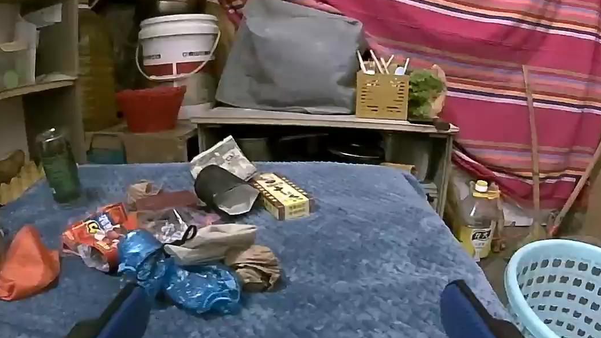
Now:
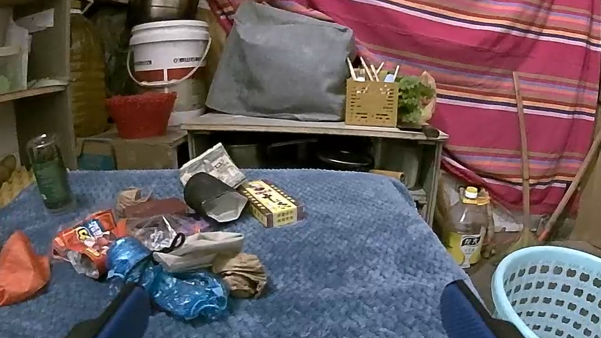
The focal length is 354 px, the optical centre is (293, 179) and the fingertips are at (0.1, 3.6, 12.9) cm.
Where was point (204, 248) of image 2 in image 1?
[216, 241]
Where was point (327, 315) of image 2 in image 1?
[341, 308]
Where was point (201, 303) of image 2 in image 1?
[213, 296]
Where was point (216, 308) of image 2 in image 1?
[229, 301]
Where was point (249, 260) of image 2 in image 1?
[262, 253]
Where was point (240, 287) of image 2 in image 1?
[253, 280]
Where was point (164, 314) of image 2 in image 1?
[176, 307]
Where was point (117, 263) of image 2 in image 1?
[129, 256]
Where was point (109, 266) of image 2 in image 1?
[120, 259]
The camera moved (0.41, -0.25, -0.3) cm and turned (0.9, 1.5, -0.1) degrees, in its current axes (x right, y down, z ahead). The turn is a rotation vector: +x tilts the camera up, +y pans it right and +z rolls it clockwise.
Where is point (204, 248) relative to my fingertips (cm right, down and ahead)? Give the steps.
Match in image 1: (216, 241)
Lens distortion: small
Without the rotation = (216, 241) rotated by (-0.9, -1.5, 0.1) degrees = (206, 247)
Parallax in x = 206 - 204 = 2 px, too small to triangulate
Estimated depth ~ 30.0 cm
Right of the camera ~ -7.8 cm
Down from the camera ~ 6.1 cm
Offset = (right, down, depth) - fingertips = (-7.8, 6.1, 30.0) - (0.1, 3.6, 12.9) = (-7.9, 2.5, 17.1) cm
Is that point where the fingertips would close? no
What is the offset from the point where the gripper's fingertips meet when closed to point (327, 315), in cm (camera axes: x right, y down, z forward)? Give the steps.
Match in image 1: (341, 308)
Lens distortion: small
Without the rotation = (341, 308) rotated by (-0.9, -1.5, 0.1) degrees = (332, 314)
Parallax in x = 332 - 327 = 5 px, too small to triangulate
Estimated depth ~ 29.7 cm
Right of the camera ~ 3.1 cm
Down from the camera ~ 12.1 cm
Offset = (right, down, depth) - fingertips = (3.1, 12.1, 29.7) - (0.1, 3.6, 12.9) = (3.0, 8.5, 16.8) cm
Is that point where the fingertips would close? no
